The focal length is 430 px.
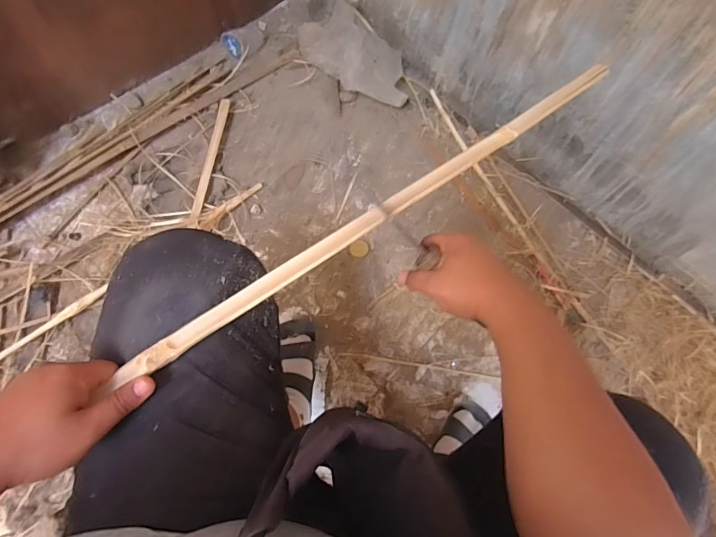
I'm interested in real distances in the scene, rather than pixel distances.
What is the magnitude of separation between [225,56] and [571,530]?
1.15 meters

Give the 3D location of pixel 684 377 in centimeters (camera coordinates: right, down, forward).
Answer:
(59.0, 19.7, 77.5)

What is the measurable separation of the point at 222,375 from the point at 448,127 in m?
0.82

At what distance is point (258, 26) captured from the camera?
3.653 ft

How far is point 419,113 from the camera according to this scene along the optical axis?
1047 mm

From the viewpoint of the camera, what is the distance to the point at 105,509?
362 mm

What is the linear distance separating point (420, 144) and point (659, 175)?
18.69 inches

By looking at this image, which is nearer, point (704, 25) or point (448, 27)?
point (704, 25)

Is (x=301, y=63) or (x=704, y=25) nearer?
(x=704, y=25)

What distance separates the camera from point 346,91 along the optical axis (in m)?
1.04

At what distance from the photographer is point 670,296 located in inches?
33.82

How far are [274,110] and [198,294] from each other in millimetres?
723

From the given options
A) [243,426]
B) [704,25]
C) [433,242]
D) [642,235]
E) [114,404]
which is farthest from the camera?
[642,235]

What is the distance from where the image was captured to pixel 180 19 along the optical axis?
3.303ft

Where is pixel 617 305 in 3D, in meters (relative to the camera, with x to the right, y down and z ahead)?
(0.523, 0.074, 0.864)

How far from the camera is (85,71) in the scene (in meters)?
0.93

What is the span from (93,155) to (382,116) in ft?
2.15

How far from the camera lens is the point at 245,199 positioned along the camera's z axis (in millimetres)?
916

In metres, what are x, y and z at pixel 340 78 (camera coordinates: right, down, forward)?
(-0.042, -0.461, 1.041)

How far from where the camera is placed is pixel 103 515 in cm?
36.2

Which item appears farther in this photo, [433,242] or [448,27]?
[448,27]

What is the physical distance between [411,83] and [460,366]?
0.70m

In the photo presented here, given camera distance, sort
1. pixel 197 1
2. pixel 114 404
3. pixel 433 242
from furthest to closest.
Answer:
1. pixel 197 1
2. pixel 433 242
3. pixel 114 404
